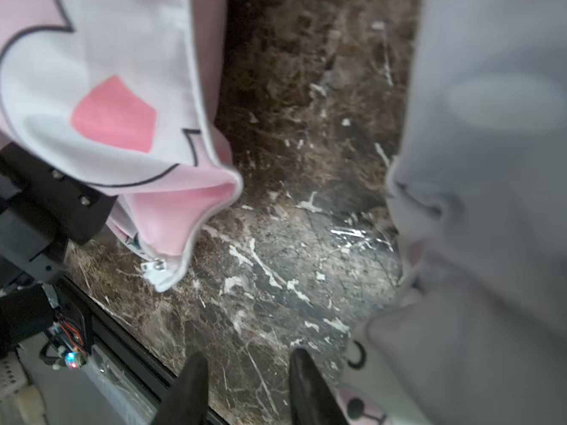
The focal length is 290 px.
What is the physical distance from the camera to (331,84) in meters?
0.133

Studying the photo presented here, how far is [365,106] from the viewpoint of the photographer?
0.128 metres

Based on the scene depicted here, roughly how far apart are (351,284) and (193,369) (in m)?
0.092

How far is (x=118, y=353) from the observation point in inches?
12.17

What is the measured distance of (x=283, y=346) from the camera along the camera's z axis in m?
0.183

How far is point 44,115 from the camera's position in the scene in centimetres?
8.4

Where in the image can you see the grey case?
(525, 215)

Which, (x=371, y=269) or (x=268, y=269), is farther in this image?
(x=268, y=269)

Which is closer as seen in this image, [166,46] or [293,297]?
[166,46]

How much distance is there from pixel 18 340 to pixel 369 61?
1.548ft

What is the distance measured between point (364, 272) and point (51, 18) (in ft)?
0.500

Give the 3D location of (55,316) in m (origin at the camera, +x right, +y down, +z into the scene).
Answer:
(-0.312, 0.132, 0.354)

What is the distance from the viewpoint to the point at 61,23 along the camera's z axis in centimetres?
7.7

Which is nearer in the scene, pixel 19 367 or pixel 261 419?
pixel 261 419

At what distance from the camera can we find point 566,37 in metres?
0.092

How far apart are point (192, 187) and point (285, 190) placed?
54 mm

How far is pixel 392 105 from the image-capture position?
123mm

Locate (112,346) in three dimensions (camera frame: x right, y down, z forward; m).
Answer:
(-0.201, 0.146, 0.314)
